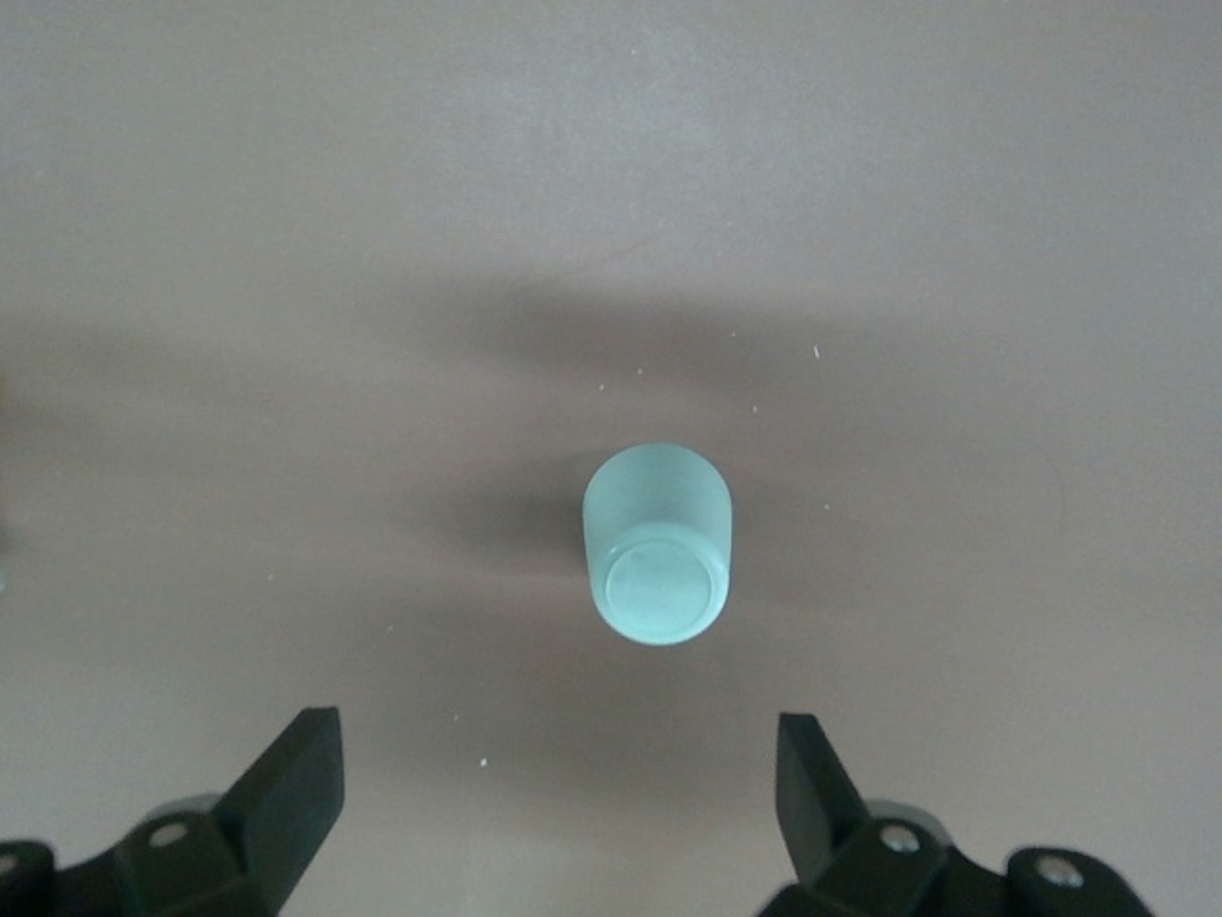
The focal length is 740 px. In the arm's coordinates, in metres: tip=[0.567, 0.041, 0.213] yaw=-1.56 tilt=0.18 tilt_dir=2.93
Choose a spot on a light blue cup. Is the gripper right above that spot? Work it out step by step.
Light blue cup: at (655, 511)
Going straight down, the gripper lands at: (606, 458)
Error right in the image ≈ 0.023 m
Error up in the image ≈ -0.005 m
Image right, in the arm's axes = (cos(yaw), sin(yaw)) = (cos(-1.56), sin(-1.56)) = (0.011, -1.000)
Image up, in the arm's axes = (-sin(yaw), cos(yaw)) = (1.000, 0.011)
Move = error right * image right + error up * image up = 0.023 * (0.011, -1.000) + (-0.005) * (1.000, 0.011) = (-0.005, -0.023) m
New position = tip + move = (0.567, 0.041) + (-0.005, -0.023) = (0.562, 0.018) m
Distance to move = sqrt((-0.005)^2 + (-0.023)^2) = 0.024 m
Lined up (within 0.02 m)? 0.024 >= 0.02, so no
